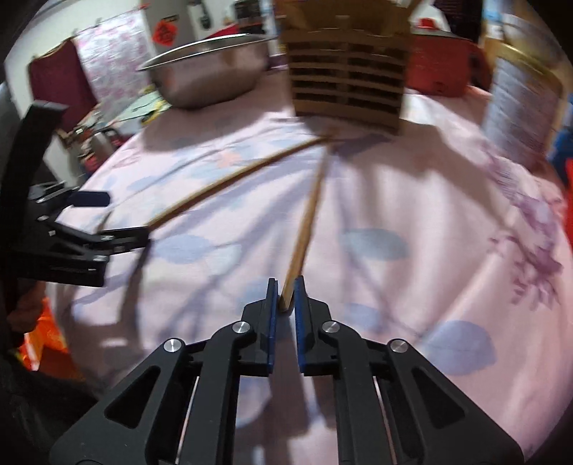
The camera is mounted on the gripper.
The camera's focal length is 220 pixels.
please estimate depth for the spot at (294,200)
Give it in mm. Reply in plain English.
Relative to the camera, the spot at (294,200) sits at a depth of 172 millimeters.

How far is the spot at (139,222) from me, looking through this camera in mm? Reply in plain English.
The depth at the spot at (139,222) is 181 millimeters.

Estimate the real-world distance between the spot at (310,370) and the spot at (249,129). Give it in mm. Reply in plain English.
The straight-line distance between the spot at (310,370) and the spot at (249,129) is 263 millimeters.

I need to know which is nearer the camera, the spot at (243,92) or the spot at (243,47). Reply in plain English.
Comparing how far the spot at (243,92) and the spot at (243,47) are from the camera, the nearer is the spot at (243,47).

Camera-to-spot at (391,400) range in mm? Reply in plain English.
The distance between the lens and the spot at (391,400) is 49 millimeters.

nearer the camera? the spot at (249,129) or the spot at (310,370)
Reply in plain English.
The spot at (249,129) and the spot at (310,370) differ in depth, and the closer of them is the spot at (310,370).

